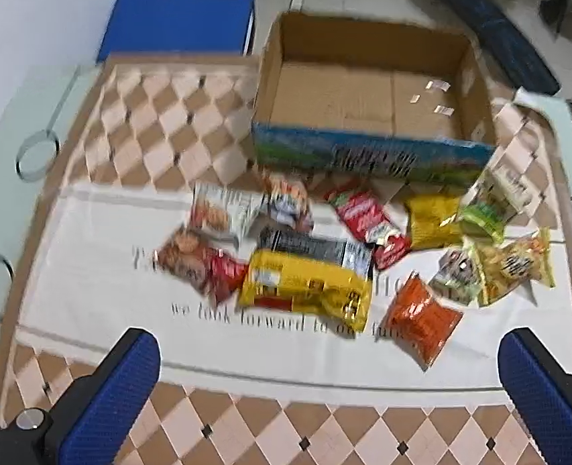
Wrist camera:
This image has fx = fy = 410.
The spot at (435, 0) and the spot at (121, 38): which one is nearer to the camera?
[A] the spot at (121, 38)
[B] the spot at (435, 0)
A
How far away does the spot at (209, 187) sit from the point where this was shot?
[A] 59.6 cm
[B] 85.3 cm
A
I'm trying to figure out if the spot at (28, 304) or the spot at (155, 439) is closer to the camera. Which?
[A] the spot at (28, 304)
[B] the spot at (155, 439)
B
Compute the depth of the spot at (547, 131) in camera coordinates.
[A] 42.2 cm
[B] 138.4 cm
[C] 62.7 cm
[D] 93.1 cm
C
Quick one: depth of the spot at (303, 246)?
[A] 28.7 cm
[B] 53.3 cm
B
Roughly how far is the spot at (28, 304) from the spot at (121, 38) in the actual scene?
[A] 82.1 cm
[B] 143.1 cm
A
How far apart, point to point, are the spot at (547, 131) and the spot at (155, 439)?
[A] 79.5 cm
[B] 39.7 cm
A
